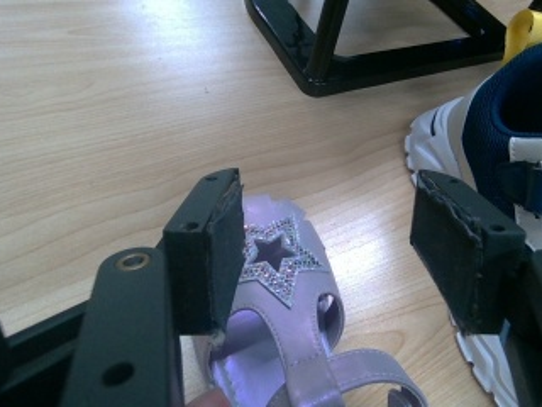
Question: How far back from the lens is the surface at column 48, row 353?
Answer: 3 inches

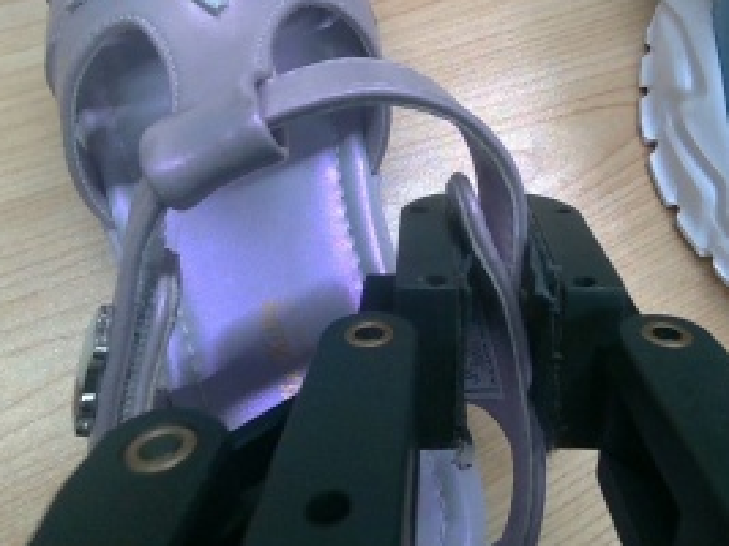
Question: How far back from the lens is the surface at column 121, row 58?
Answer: 4 inches

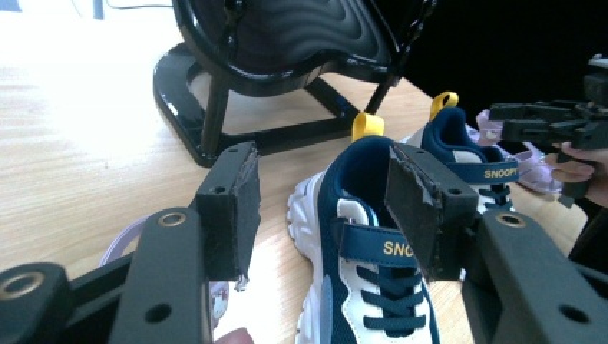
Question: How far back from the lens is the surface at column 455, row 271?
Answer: 3 inches

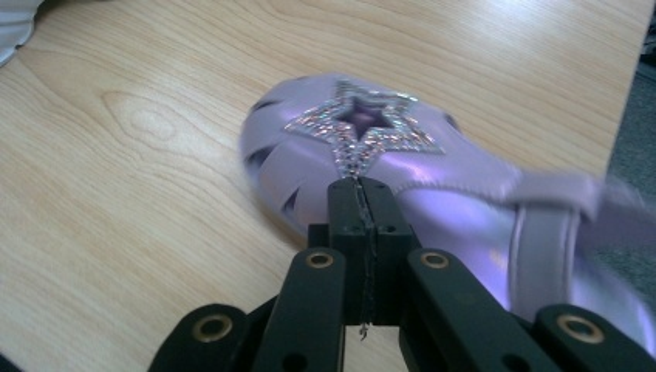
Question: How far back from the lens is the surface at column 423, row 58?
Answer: 7 inches

